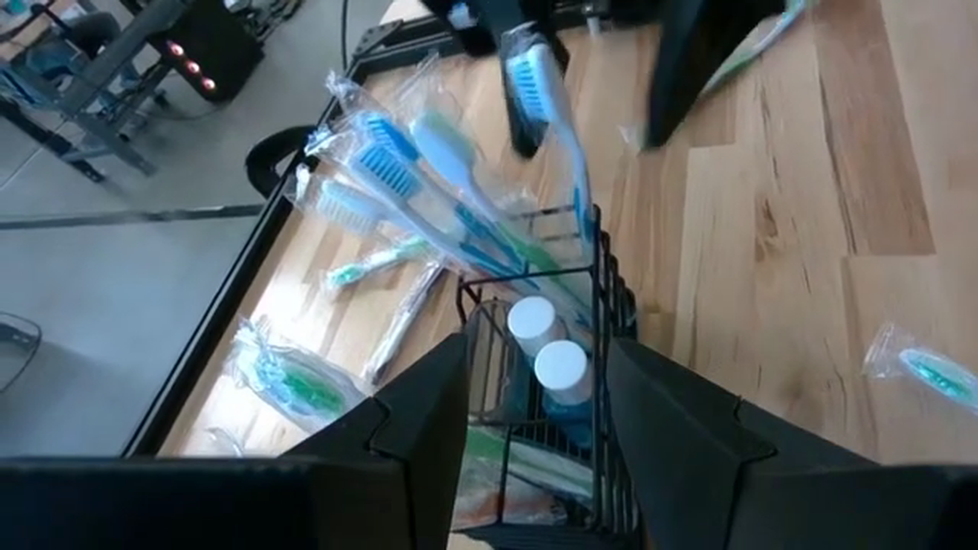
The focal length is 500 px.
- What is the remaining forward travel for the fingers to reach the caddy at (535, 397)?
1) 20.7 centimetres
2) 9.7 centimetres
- 2) 9.7 centimetres
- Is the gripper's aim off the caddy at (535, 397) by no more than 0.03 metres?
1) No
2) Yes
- 1) No
